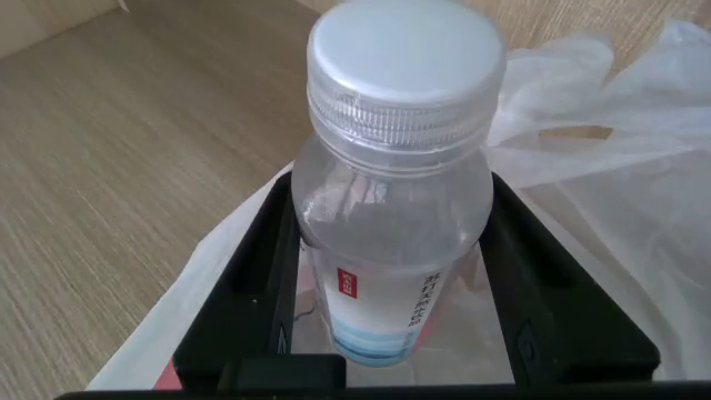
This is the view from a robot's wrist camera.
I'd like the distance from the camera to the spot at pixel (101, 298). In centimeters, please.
24.4 centimeters from the camera.
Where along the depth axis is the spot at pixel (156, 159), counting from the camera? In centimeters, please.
About 30.1 centimeters from the camera.
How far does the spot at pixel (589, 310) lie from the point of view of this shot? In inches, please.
I'd estimate 2.9 inches.
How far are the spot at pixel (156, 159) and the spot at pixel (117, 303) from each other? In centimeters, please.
Approximately 12.0 centimeters.
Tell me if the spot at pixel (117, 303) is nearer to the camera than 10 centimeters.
No.
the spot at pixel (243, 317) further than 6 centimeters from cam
Yes.
